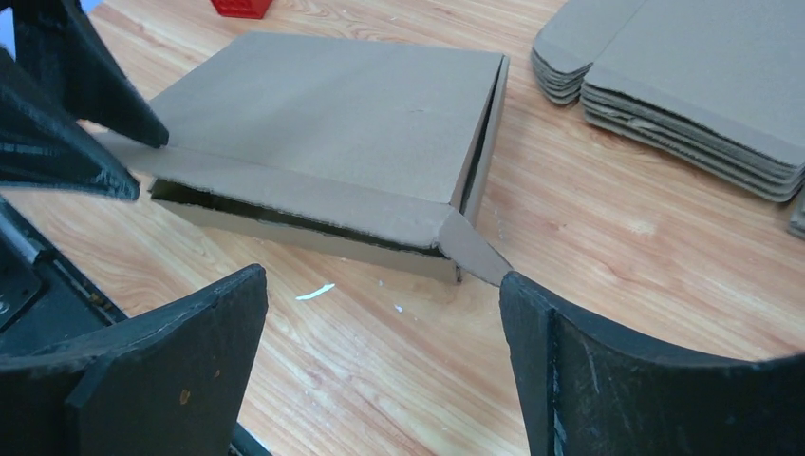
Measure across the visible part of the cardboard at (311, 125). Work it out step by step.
Actual size ≈ 19.1 cm
Edge pixels: (299, 245), (320, 37)
Size in the image = √((320 − 299)² + (245 − 37)²) = 209 px
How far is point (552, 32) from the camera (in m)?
0.388
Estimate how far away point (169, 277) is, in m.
0.366
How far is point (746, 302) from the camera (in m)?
0.282
